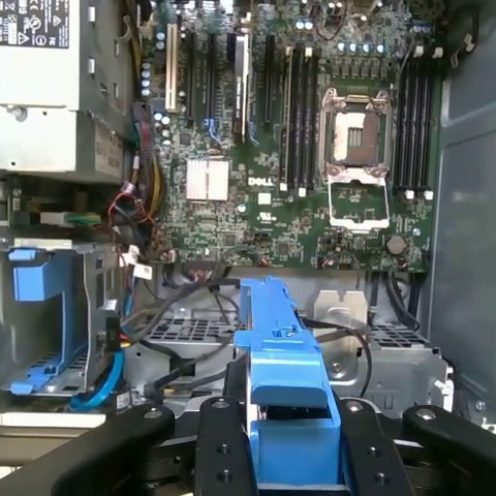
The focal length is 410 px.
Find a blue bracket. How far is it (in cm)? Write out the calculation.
Position in the image: (295, 452)
Opposite edges: (250, 388), (326, 376)
Span in the image = √((326 - 250)² + (388 - 376)²) = 77 px
True span ≈ 2.0 cm
Distance from the camera = focal length × true span / span in the image = 410 × 2.0 / 77 = 10.6 cm
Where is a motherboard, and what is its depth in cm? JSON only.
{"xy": [295, 107], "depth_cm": 43.8}
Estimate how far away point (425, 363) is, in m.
0.367
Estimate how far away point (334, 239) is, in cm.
45.5
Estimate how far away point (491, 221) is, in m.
0.346
